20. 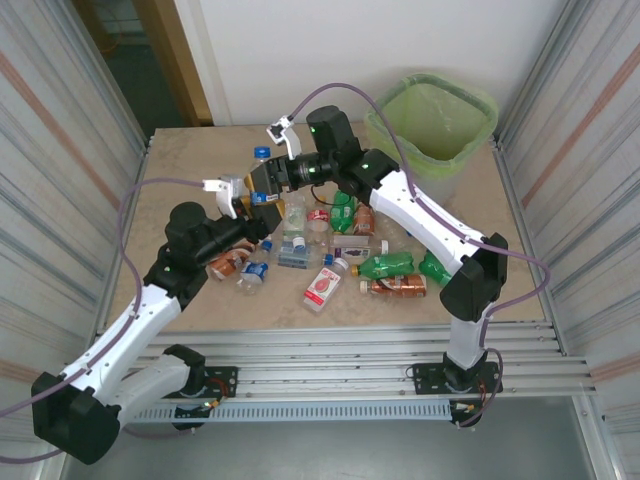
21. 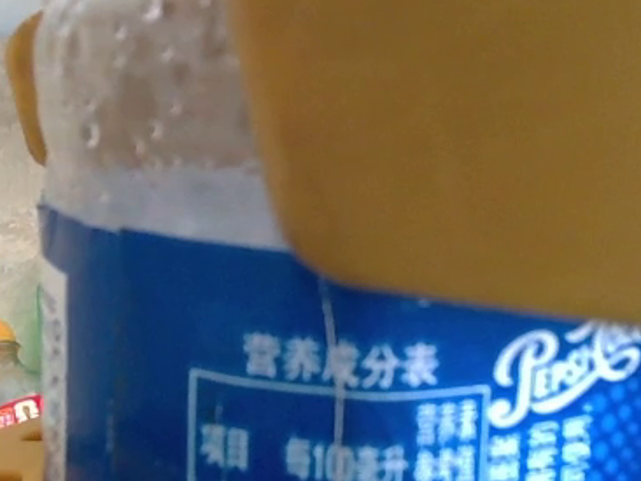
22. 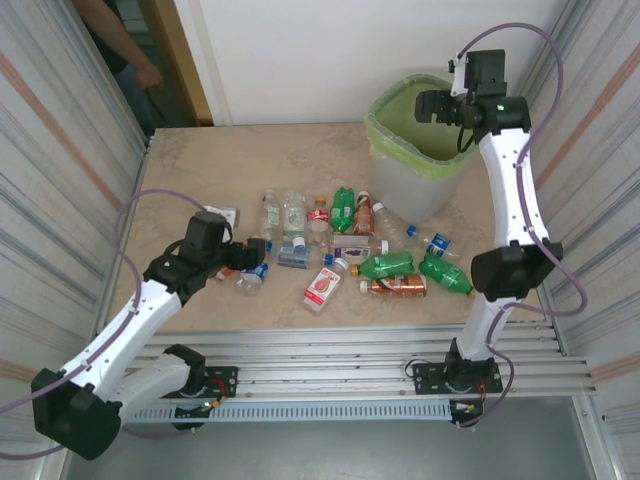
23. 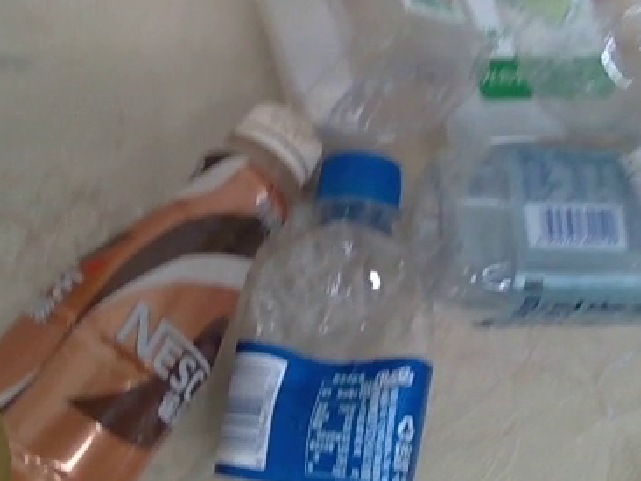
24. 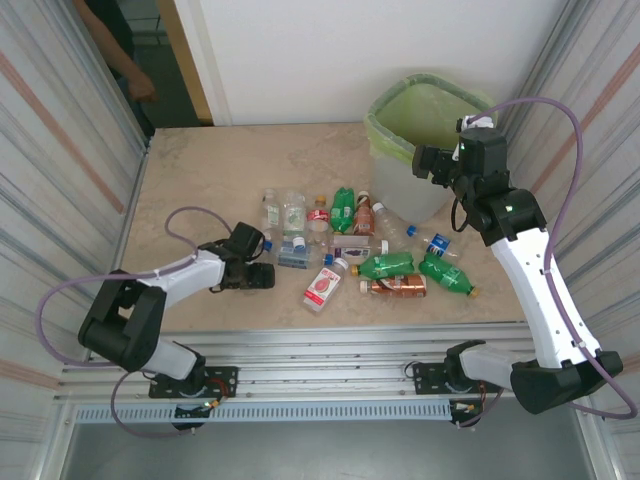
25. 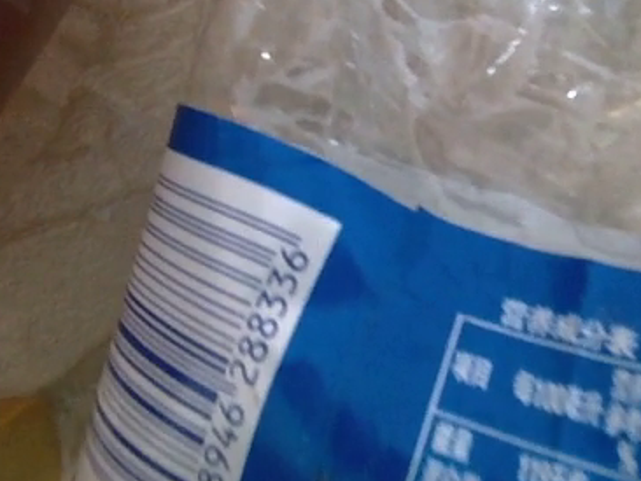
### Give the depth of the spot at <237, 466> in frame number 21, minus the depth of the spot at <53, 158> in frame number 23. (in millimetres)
-210mm

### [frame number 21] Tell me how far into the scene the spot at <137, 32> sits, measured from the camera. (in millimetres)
53mm

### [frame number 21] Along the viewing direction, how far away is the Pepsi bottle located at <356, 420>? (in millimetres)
48mm

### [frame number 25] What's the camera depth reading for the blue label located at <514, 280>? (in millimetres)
55mm

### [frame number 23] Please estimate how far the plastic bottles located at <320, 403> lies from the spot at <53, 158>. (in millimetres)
138mm

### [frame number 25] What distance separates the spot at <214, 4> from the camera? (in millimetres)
83mm

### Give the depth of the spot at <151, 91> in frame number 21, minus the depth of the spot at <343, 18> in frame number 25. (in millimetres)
-27mm

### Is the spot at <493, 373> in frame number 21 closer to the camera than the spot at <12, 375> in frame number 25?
yes

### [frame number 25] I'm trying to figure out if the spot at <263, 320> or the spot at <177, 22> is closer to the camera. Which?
the spot at <263, 320>

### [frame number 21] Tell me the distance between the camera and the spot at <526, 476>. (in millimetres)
49mm

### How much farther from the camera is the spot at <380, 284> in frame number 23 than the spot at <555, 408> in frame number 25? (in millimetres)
178mm

